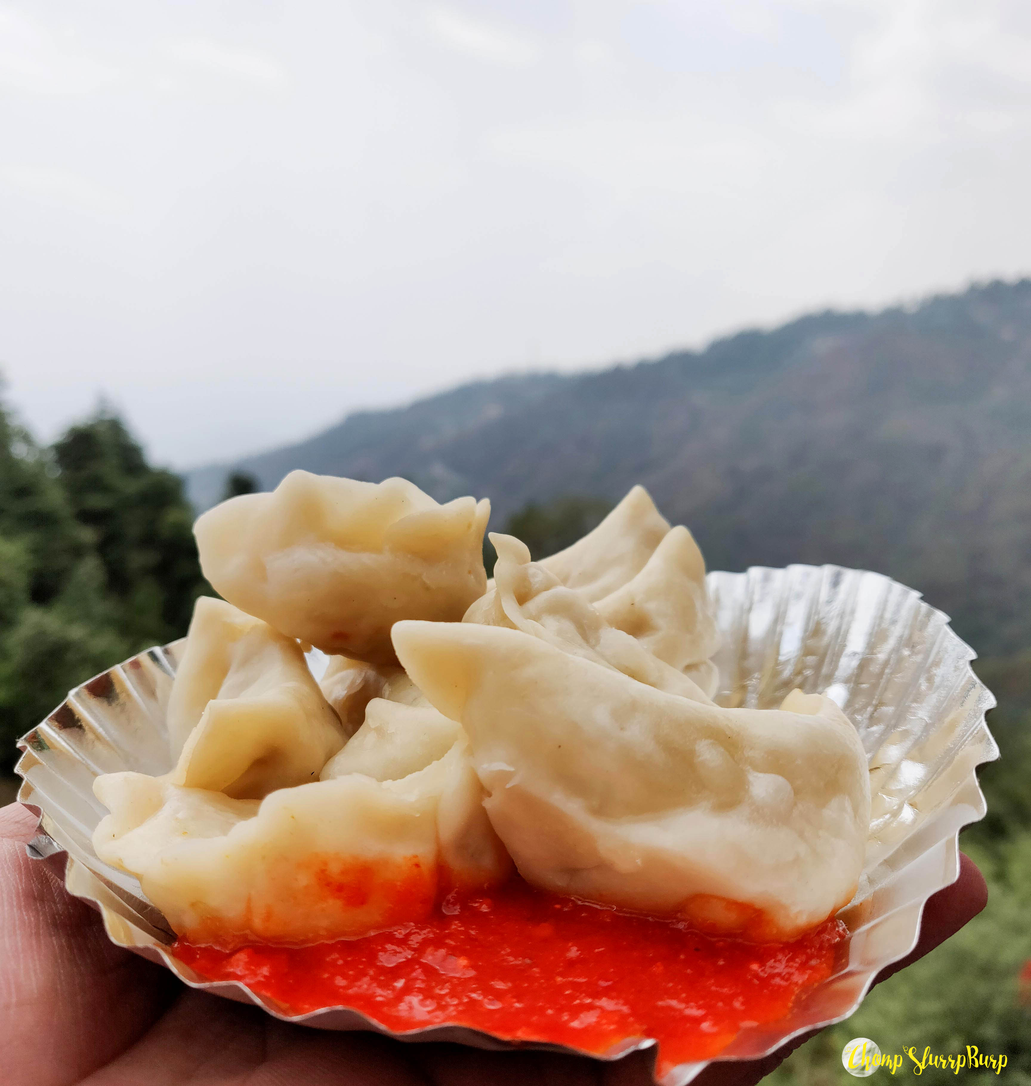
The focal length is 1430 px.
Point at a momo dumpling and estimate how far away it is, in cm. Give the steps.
Location: (651, 782)
Endpoints: (400, 658), (859, 870)
Size in pixels = √((859 − 400)² + (870 − 658)²) = 506 px
Real size ≈ 7.0 cm
Distance = focal length × real size ÷ size in pixels = 1430 × 7.0 ÷ 506 = 19.8 cm
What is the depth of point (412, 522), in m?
0.232
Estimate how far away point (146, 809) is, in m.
0.209
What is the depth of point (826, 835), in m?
0.200
